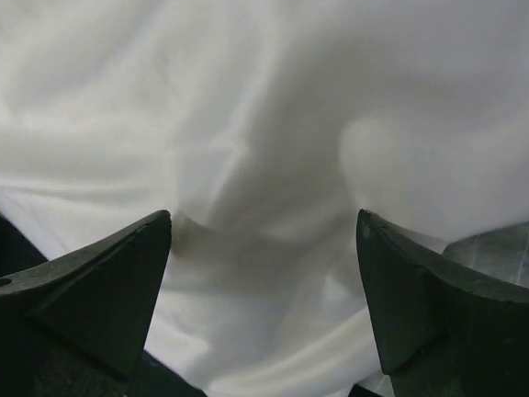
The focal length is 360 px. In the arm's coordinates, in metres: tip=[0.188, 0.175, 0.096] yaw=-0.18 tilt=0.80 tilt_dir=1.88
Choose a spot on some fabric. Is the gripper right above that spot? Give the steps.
Fabric: pixel (258, 97)
Going straight down, the gripper lands at: (273, 212)
Error right in the picture ≈ -0.003 m
Error up in the picture ≈ 0.049 m
Picture right, in the arm's axes = (cos(yaw), sin(yaw)) = (cos(-0.18), sin(-0.18)) = (0.984, -0.179)
Picture up, in the arm's axes = (-sin(yaw), cos(yaw)) = (0.179, 0.984)
Move = error right × picture right + error up × picture up = -0.003 × (0.984, -0.179) + 0.049 × (0.179, 0.984) = (0.006, 0.049) m
Target = tip + move = (0.188, 0.175) + (0.006, 0.049) = (0.194, 0.224) m
Distance to move = √(0.006² + 0.049²) = 0.049 m
Lined up (within 0.02 m)? 0.049 ≥ 0.02, so no
